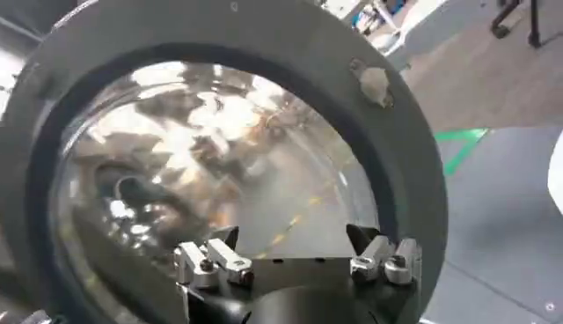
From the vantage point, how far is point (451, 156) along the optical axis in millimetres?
1077

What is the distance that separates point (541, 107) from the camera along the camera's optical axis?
2.992 feet

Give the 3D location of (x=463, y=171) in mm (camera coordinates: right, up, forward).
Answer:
(614, -30, 964)

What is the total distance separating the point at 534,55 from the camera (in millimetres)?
1145

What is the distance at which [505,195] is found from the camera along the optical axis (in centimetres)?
76.9

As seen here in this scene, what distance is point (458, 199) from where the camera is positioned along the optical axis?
2.903 feet

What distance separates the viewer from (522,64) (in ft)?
3.785

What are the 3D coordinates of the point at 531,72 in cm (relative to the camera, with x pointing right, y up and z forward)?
(93.6, 33.3, 107.1)

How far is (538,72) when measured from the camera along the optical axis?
1046 millimetres

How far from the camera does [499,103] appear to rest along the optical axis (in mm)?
1081

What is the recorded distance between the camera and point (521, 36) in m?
1.333
